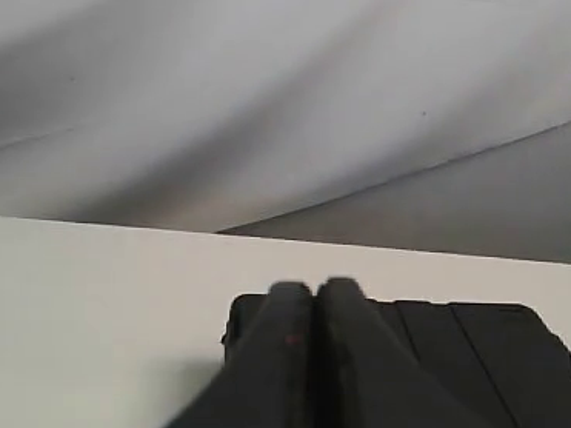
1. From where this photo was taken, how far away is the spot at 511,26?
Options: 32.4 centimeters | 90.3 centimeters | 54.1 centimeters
90.3 centimeters
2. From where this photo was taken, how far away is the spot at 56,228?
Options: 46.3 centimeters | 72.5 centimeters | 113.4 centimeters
72.5 centimeters
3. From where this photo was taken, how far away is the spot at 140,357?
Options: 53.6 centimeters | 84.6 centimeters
53.6 centimeters
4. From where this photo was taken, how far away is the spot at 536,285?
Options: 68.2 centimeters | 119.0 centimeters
68.2 centimeters
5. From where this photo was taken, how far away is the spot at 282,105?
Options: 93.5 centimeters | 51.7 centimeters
93.5 centimeters
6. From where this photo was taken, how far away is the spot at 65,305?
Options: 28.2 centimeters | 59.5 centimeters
59.5 centimeters
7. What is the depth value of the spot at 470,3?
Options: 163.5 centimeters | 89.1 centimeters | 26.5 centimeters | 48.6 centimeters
89.1 centimeters
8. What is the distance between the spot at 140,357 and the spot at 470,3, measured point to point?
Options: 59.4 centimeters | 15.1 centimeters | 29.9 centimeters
59.4 centimeters
